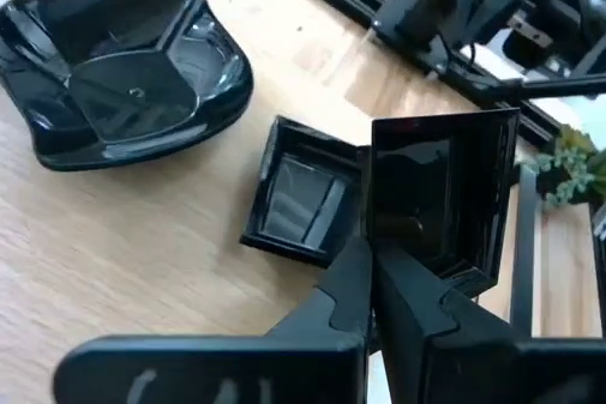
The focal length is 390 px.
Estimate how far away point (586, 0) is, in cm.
33.7
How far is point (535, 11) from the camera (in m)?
0.352
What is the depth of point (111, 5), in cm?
16.7
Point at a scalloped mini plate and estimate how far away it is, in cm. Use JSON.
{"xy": [115, 74], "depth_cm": 16.9}
